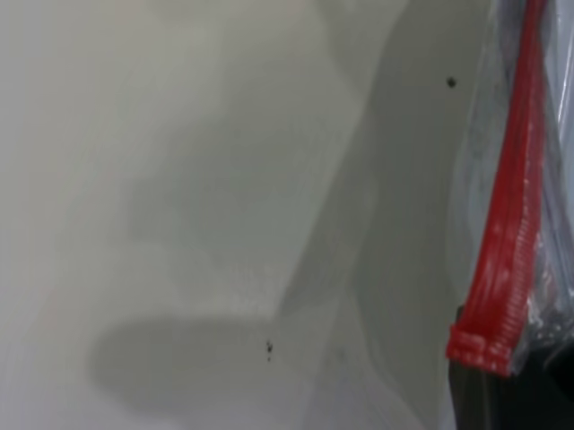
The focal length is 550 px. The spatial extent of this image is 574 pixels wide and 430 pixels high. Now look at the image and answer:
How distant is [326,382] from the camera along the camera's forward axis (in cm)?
21.3

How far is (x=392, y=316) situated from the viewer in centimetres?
22.3

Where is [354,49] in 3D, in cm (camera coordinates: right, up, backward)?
(2.7, 7.7, -24.7)

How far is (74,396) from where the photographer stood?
0.206 metres

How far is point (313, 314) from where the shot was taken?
0.218 metres

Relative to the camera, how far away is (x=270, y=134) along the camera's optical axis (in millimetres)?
234

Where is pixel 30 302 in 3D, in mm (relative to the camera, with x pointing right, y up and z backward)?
(-99, -31, -210)

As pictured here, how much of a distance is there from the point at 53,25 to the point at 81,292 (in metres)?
0.115

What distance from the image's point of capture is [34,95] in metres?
0.227

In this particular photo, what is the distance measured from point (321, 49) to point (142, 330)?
0.465 ft

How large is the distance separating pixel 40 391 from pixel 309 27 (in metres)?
0.186

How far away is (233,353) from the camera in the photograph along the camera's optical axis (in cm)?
21.3

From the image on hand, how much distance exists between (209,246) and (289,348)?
51 millimetres

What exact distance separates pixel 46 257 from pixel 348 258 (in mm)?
119

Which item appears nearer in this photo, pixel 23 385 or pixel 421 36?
pixel 23 385

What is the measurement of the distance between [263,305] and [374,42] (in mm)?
128

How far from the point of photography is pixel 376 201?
0.232 m

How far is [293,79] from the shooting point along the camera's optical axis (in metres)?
0.241

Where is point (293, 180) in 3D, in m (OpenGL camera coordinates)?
(0.000, 0.017, -0.230)
